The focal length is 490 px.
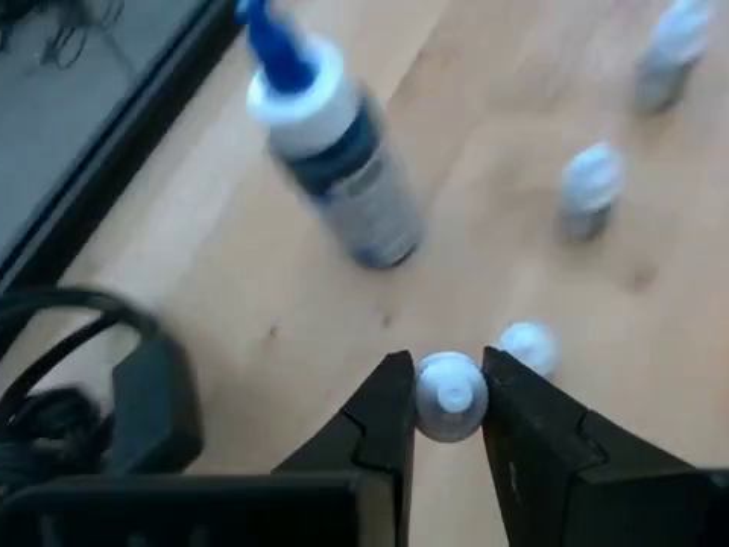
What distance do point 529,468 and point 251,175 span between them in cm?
21.1

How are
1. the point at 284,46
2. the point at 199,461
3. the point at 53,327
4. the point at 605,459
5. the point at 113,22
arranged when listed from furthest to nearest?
1. the point at 113,22
2. the point at 53,327
3. the point at 199,461
4. the point at 284,46
5. the point at 605,459

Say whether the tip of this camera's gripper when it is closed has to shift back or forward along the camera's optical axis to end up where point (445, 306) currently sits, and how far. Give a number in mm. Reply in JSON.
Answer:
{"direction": "forward", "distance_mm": 88}

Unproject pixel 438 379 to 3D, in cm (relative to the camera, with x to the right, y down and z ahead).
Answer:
(1.4, 2.0, 9.1)

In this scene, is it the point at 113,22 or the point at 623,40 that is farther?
the point at 113,22

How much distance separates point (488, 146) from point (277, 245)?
106 millimetres

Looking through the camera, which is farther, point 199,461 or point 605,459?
point 199,461

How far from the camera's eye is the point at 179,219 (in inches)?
9.89

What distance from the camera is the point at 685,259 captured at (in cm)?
17.6

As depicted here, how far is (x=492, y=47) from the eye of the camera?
239 millimetres

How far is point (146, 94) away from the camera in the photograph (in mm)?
270

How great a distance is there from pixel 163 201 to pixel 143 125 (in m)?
0.05

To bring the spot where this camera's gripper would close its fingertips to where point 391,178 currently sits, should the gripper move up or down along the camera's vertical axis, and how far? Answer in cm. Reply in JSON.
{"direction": "up", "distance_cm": 5.3}

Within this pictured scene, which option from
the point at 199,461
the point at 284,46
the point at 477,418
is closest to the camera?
the point at 477,418

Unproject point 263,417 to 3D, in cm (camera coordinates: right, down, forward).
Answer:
(-4.0, 5.8, 20.0)

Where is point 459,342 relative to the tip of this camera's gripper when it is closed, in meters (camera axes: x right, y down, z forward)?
(0.020, 0.007, 0.081)

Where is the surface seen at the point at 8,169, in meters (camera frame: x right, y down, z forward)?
(-1.126, -0.329, 1.626)

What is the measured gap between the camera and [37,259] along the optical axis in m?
0.25

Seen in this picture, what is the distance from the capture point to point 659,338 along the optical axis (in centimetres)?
16.9

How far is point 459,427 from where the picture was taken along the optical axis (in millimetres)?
90

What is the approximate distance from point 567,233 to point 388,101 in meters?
0.11

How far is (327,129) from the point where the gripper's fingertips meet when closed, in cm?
7.1

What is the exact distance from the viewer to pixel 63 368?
23.6 centimetres

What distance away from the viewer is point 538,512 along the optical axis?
2.65 inches

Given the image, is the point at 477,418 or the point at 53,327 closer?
the point at 477,418

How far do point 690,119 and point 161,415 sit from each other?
0.23 metres
